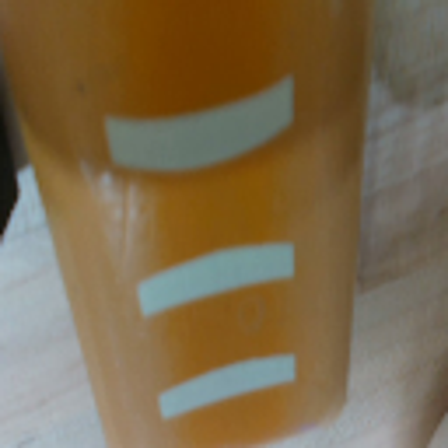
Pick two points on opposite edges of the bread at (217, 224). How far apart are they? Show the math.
Physical span ~ 4.7 cm
Opposite edges: (50, 224), (358, 224)
Apparent span = 358 - 50 = 308 px
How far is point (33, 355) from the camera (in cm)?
9.6
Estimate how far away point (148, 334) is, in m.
0.066
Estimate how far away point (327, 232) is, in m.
0.064
